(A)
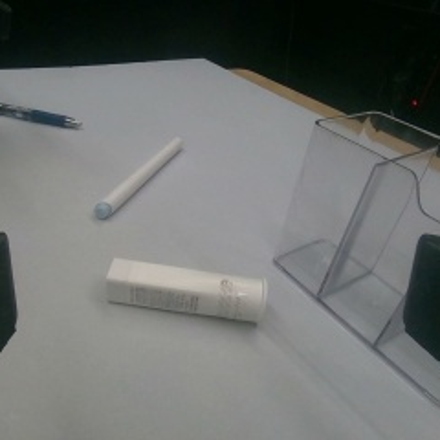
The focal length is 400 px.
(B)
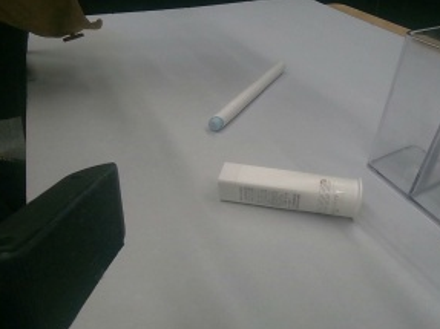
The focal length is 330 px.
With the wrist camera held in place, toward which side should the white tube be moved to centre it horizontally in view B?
left
